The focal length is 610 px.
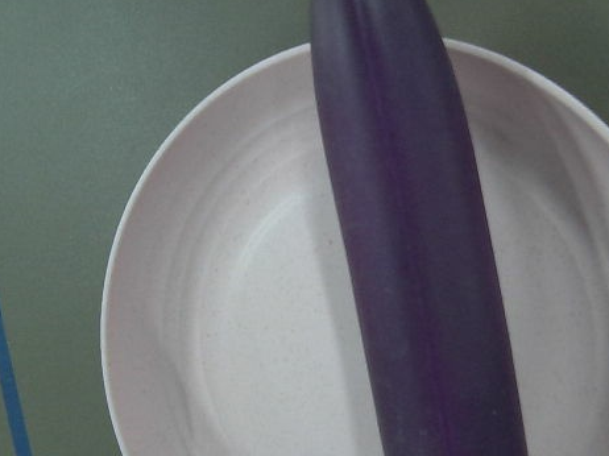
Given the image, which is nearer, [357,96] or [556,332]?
[357,96]

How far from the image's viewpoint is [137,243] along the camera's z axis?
23.5 cm

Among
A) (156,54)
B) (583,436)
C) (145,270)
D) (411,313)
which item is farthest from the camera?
(156,54)

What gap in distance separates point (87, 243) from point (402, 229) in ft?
0.57

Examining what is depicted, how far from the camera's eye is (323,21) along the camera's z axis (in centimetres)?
16.5

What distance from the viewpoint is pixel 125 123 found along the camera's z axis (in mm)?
271

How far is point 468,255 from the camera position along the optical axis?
6.13 inches

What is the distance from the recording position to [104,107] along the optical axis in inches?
10.85

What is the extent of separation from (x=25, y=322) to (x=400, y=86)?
224 millimetres

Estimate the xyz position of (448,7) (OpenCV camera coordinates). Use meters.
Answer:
(0.050, -0.076, 0.210)

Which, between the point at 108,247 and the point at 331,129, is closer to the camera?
the point at 331,129

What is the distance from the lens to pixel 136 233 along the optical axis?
234 mm

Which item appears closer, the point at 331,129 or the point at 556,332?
the point at 331,129

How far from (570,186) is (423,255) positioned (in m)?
0.06

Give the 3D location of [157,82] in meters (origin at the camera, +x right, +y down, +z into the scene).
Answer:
(-0.062, -0.061, 0.263)

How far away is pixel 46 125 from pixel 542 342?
234 millimetres

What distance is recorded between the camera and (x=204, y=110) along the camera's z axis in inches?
8.62

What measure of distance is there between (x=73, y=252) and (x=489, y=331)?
200 mm

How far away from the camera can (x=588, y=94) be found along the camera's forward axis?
0.627ft

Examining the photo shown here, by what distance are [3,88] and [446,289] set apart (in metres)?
0.25

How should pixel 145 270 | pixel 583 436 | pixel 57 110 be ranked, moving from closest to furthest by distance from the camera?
1. pixel 583 436
2. pixel 145 270
3. pixel 57 110

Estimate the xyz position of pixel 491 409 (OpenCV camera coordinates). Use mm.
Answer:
(47, 46, 152)

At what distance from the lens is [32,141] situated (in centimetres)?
29.4
